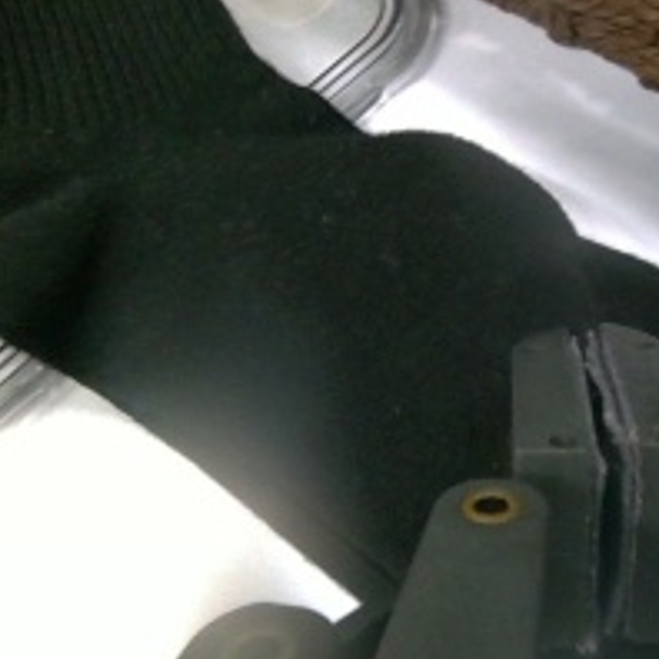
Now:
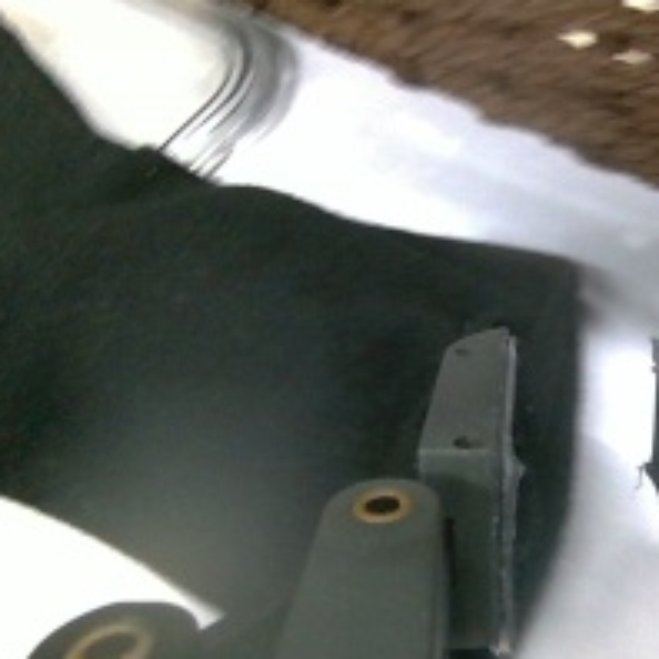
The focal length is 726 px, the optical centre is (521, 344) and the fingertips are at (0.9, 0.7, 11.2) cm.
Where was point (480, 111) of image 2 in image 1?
[639, 74]
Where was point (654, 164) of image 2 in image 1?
out of view
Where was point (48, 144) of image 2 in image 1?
[212, 63]
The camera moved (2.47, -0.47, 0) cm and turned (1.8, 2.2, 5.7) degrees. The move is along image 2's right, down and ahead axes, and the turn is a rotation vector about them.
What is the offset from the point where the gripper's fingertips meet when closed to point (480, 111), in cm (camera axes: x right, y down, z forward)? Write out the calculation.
Match in image 1: (639, 74)
Lens distortion: small
Corrected for the turn = (639, 74) rotated by (-1.8, -2.2, -5.7) degrees = (584, 92)
Disparity in x = 584 - 480 = 104 px
Pixels from centre = 584 - 521 = 63 px
Depth = (focal length · move right - pixels from centre · move ahead) / disparity = (726 · 2.47 - 63 · 0) / 104 = (1793.22 - 0) / 104 = 1793.22 / 104 = 17.2 cm
Right of the camera = (x - centre x) · depth / focal length = (480 - 521) · 17.2 / 726 = -1.0 cm
Down from the camera = (y - centre y) · depth / focal length = (111 - 344) · 17.2 / 726 = -5.5 cm
Offset = (right, down, depth) - fingertips = (-1.0, -5.5, 17.2) - (0.9, 0.7, 11.2) = (-1.9, -6.2, 6.0) cm
Is that point where the fingertips would close? no
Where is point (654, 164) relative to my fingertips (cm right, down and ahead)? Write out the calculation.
Match in image 1: out of view, so can't triangulate
Depth by eye ≈ 14.8 cm
Right of the camera = (x - centre x) · depth / focal length = (654 - 521) · 14.8 / 726 = 2.7 cm
Down from the camera = (y - centre y) · depth / focal length = (164 - 344) · 14.8 / 726 = -3.7 cm
Offset = (right, down, depth) - fingertips = (2.7, -3.7, 14.8) - (0.9, 0.7, 11.2) = (1.8, -4.4, 3.6) cm
Is that point where the fingertips would close? no
